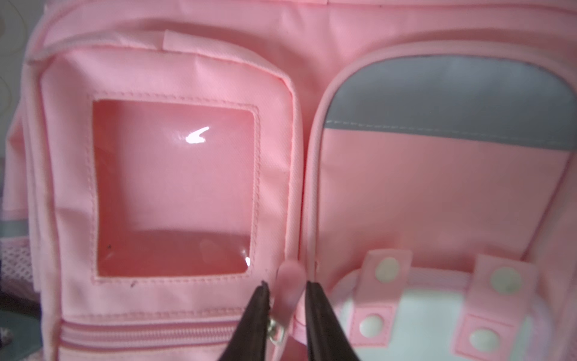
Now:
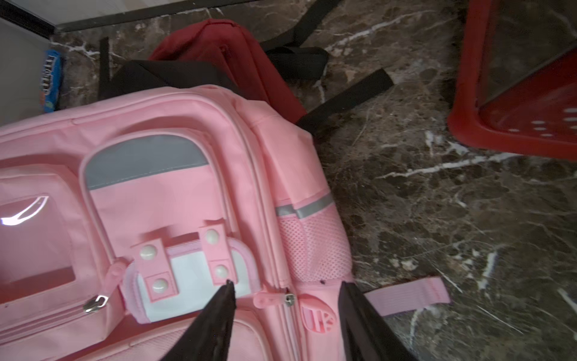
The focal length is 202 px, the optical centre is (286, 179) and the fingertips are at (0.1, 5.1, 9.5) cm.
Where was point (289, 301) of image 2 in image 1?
out of view
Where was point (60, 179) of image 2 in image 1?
[290, 90]
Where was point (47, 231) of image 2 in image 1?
[232, 171]
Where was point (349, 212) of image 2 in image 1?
out of view
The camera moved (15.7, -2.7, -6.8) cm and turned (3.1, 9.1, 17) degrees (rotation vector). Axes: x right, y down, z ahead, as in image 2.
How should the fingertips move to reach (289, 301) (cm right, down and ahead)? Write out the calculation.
Same point in image 1: out of view, so can't triangulate
Estimated depth ≈ 17.5 cm
Right of the camera ≈ 0.3 cm
Down from the camera ≈ 9.9 cm
Offset = (right, down, depth) - fingertips = (0.3, 9.9, 17.5) - (0.1, 5.1, 9.5) = (0.2, 4.8, 8.0) cm
If I closed now, would that point be between the fingertips? no
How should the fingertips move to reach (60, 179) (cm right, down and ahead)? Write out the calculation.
Same point in image 1: (290, 90)
Lens distortion: small
Corrected for the turn = (290, 90) rotated by (-3.1, -9.1, -17) degrees = (234, 108)
Parallax in x = 234 - 60 = 174 px
Pixels from centre = 234 - 286 = -52 px
Depth = (focal length · move right - pixels from centre · move ahead) / parallax = (202 · 15.7 - (-52) · (-6.8)) / 174 = (3171.4 - 353.6) / 174 = 2817.8 / 174 = 16.2 cm
Right of the camera = (x - centre x) · depth / focal length = (60 - 286) · 16.2 / 202 = -18.1 cm
Down from the camera = (y - centre y) · depth / focal length = (179 - 179) · 16.2 / 202 = 0.0 cm
Offset = (right, down, depth) - fingertips = (-18.1, 0.0, 16.2) - (0.1, 5.1, 9.5) = (-18.2, -5.1, 6.7) cm
If I closed now, would that point be between the fingertips? no
